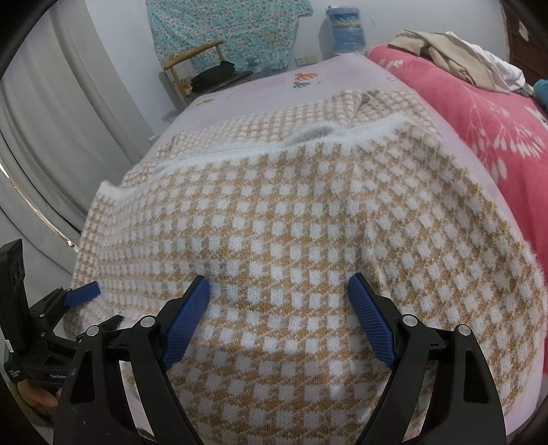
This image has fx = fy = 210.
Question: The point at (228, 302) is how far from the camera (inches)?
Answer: 4.2 inches

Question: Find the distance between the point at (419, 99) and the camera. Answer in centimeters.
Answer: 15.8 centimeters

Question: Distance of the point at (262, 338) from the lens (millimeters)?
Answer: 95 millimeters

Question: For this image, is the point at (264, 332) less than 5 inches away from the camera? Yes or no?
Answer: yes

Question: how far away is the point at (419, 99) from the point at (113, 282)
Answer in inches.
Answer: 13.9 inches

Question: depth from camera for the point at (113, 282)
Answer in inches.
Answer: 5.4 inches

